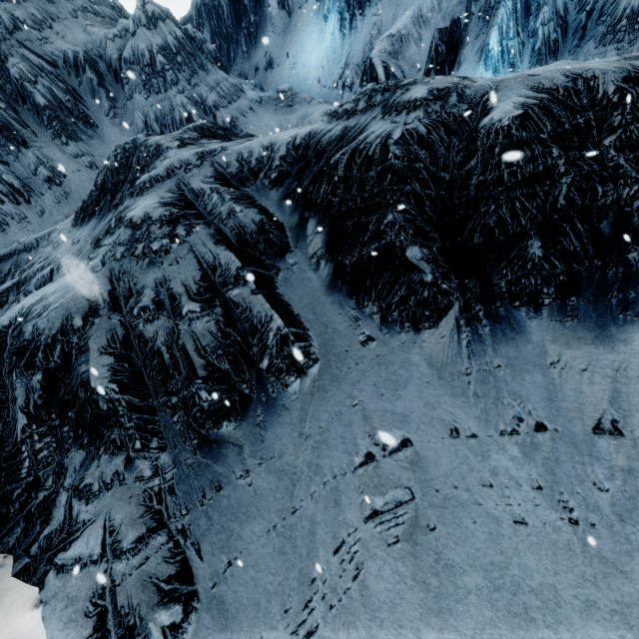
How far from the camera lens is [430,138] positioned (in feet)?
13.3

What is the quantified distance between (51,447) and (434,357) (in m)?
4.40

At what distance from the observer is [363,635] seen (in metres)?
2.20

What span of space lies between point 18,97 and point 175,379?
1796cm

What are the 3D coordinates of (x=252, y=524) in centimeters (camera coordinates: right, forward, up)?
(-60, 283, -182)

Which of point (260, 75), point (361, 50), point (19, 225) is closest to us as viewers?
point (19, 225)

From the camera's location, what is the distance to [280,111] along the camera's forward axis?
55.3 ft

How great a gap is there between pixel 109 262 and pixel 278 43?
25164 millimetres

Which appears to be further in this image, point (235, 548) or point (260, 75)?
point (260, 75)

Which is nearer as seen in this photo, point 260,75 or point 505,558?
point 505,558

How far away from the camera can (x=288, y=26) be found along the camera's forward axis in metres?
22.0

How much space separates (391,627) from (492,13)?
46.7ft

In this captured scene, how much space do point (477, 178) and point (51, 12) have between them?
78.8ft

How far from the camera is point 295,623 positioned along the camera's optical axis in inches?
92.7

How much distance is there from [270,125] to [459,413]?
1748 cm

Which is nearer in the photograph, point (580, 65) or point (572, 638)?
point (572, 638)

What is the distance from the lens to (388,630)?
2.19 m

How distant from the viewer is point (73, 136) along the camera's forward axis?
14211 millimetres

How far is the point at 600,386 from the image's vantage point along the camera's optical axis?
2705 mm

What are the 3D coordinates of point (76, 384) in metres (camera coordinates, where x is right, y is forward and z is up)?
(-2.92, 3.84, -0.79)

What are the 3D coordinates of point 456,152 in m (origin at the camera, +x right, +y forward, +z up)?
(1.63, 3.80, 1.99)

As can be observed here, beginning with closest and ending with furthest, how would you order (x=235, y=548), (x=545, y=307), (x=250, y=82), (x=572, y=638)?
(x=572, y=638), (x=235, y=548), (x=545, y=307), (x=250, y=82)

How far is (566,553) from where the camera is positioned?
2.20 meters
